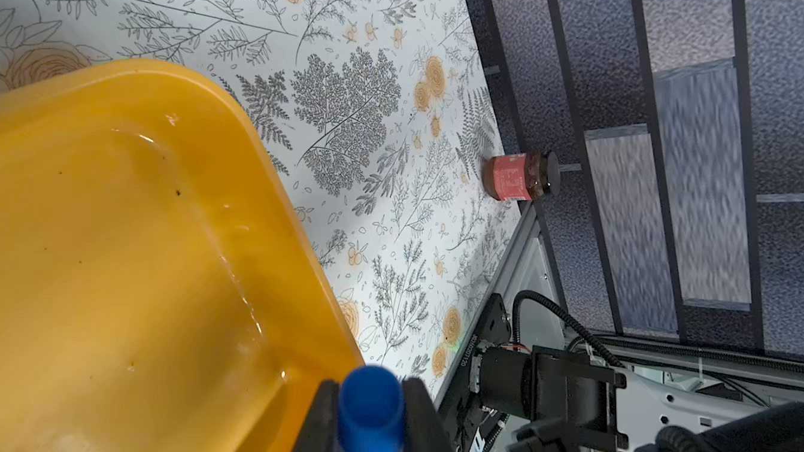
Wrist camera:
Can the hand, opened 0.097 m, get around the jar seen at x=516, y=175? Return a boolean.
true
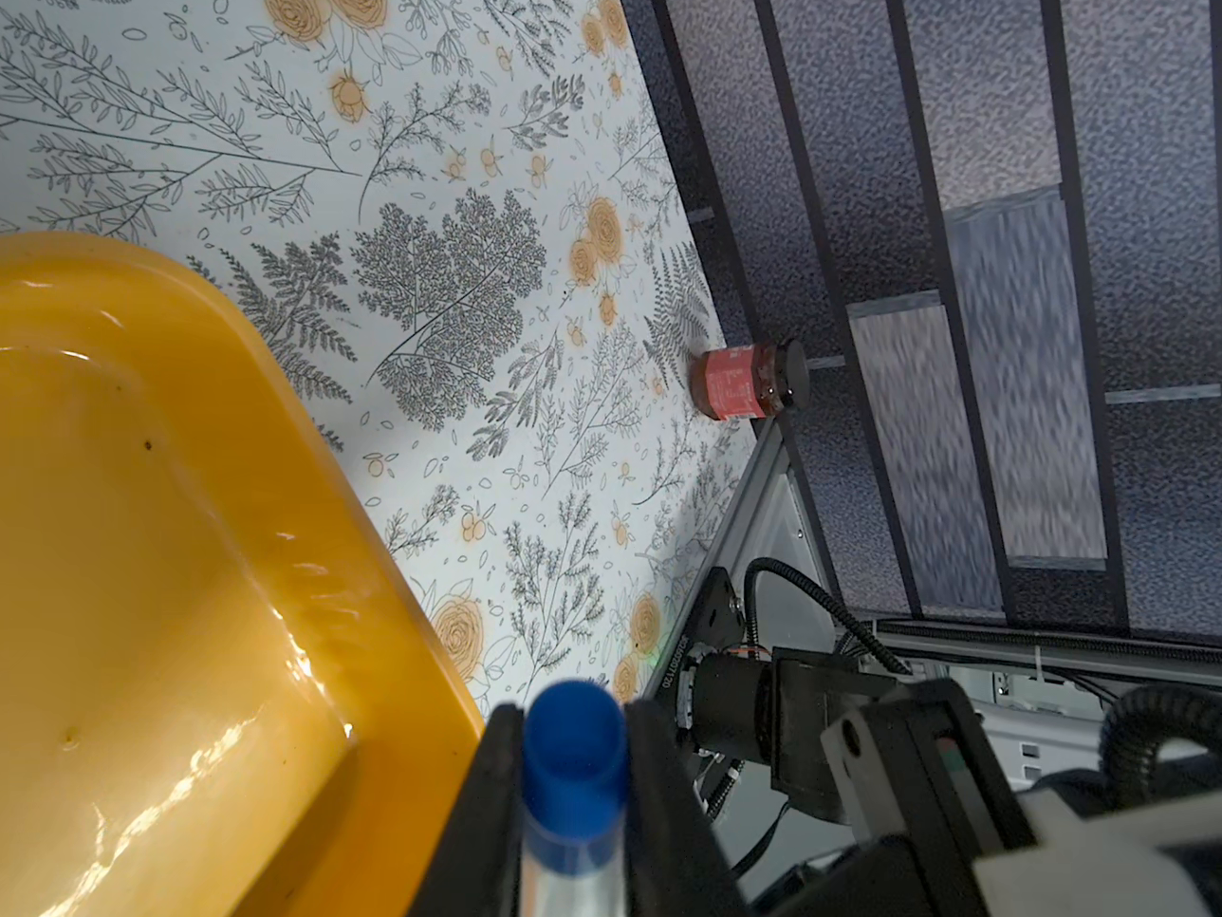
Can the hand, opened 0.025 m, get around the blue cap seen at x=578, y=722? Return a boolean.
true
